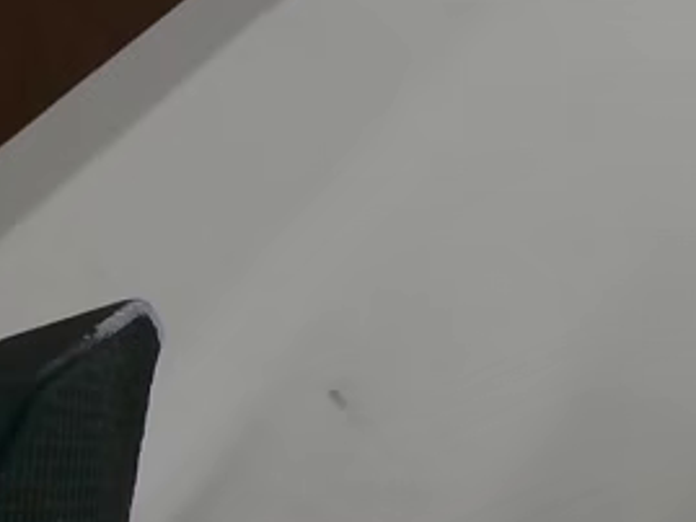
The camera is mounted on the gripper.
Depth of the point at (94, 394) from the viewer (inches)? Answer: 3.4 in.
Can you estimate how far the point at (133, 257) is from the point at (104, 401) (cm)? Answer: 11.1 cm.
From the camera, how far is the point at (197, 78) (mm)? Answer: 231 mm.
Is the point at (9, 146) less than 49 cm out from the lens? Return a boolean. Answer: True
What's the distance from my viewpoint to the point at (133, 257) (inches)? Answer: 7.8 in.
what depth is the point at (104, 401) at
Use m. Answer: 0.088 m.
